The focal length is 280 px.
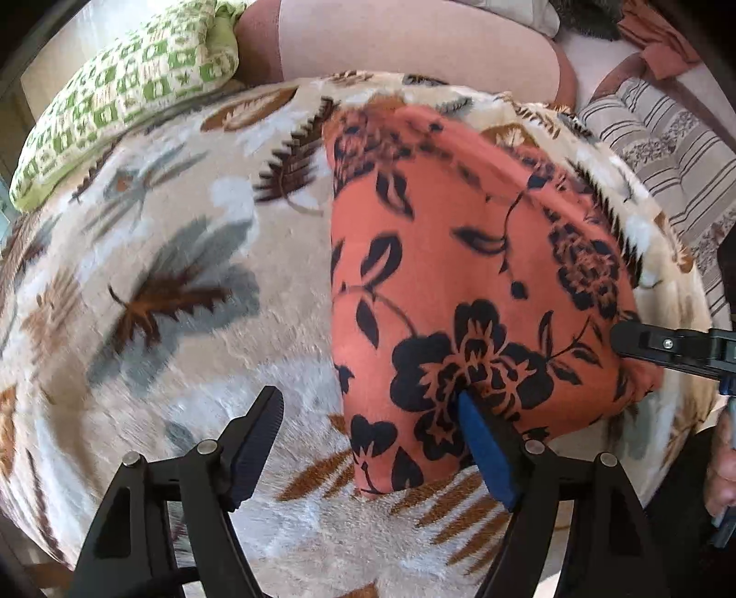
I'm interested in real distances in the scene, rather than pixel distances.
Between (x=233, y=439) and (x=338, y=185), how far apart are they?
0.140 m

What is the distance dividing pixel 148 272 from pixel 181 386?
10.8 centimetres

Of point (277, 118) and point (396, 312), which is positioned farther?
point (277, 118)

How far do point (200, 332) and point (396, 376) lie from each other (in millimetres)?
130

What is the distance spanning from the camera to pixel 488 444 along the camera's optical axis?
3.03 inches

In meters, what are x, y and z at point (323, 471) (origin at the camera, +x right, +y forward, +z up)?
(-0.022, 0.125, -0.078)

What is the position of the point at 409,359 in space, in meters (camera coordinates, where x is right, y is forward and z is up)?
(0.016, 0.104, -0.016)

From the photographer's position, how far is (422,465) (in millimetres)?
101

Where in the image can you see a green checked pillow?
(123, 78)

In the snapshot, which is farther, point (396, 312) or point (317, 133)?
point (317, 133)

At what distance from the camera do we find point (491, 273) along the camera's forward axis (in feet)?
0.410

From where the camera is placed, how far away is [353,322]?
115 millimetres

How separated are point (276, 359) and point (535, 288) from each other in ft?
0.477

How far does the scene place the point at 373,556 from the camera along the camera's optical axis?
10.3cm

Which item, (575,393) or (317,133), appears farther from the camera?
(317,133)

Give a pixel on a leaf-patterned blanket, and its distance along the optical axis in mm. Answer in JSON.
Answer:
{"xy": [160, 275], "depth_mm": 174}

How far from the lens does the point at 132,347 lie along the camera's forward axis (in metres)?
0.145

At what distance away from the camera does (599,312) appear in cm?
12.9

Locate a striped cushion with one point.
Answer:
[667, 138]

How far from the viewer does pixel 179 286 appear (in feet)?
0.563
